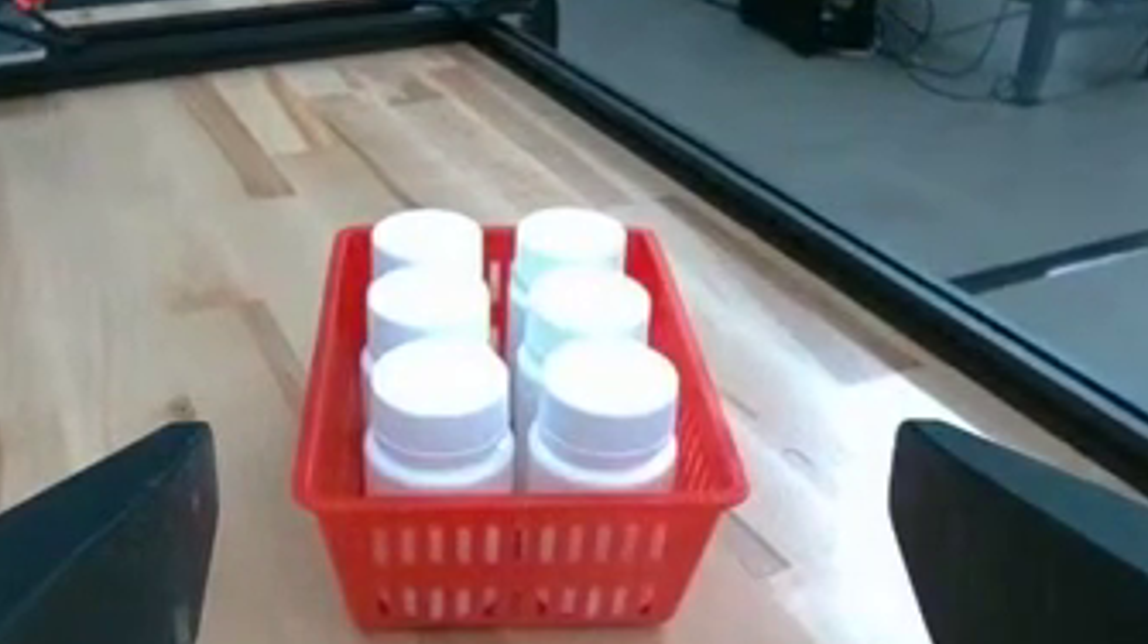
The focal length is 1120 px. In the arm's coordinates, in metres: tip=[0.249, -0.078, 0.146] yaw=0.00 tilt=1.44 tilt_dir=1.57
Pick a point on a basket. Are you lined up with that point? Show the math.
Basket: at (450, 560)
Going straight down, the gripper lands: below the image
Gap right in the image ≈ -0.020 m
Gap up in the image ≈ 0.136 m
Image right, in the arm's axes = (cos(yaw), sin(yaw)) = (cos(0.00), sin(0.00)) = (1.000, 0.000)
Image up, in the arm's axes = (-sin(yaw), cos(yaw)) = (0.000, 1.000)
Move = gap right × image right + gap up × image up = -0.020 × (1.000, 0.000) + 0.136 × (0.000, 1.000) = (-0.020, 0.136) m
Target = tip + move = (0.249, -0.078) + (-0.020, 0.136) = (0.229, 0.058) m
Length of the move = √((-0.020)² + 0.136²) = 0.137 m
Lined up (within 0.02 m)? 0.137 ≥ 0.02, so no
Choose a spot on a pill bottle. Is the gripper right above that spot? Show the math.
Pill bottle: at (426, 234)
Going straight down, the gripper lands: below the image
Gap right in the image ≈ -0.028 m
Gap up in the image ≈ 0.232 m
Image right, in the arm's axes = (cos(yaw), sin(yaw)) = (cos(0.00), sin(0.00)) = (1.000, 0.000)
Image up, in the arm's axes = (-sin(yaw), cos(yaw)) = (0.000, 1.000)
Move = gap right × image right + gap up × image up = -0.028 × (1.000, 0.000) + 0.232 × (0.000, 1.000) = (-0.028, 0.232) m
Target = tip + move = (0.249, -0.078) + (-0.028, 0.232) = (0.221, 0.154) m
Length of the move = √((-0.028)² + 0.232²) = 0.234 m
Lined up (within 0.02 m)? 0.234 ≥ 0.02, so no
